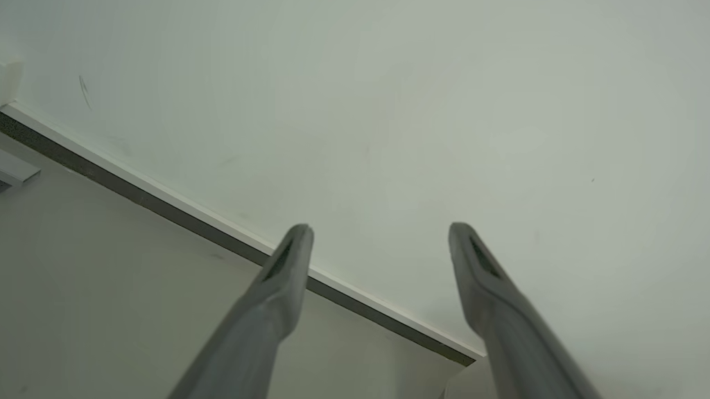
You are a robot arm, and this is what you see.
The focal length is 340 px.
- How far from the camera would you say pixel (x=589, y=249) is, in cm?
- Somewhere near 74.6 centimeters.
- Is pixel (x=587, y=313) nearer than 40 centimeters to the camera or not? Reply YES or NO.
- NO
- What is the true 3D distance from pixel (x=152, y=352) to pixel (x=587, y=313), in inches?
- Just about 38.8 inches.
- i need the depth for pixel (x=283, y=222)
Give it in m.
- 0.733 meters or so.
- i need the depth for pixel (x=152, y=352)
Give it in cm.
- The camera is 53.5 centimeters from pixel (x=152, y=352).
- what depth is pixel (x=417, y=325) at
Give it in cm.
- Somewhere near 87.0 centimeters.
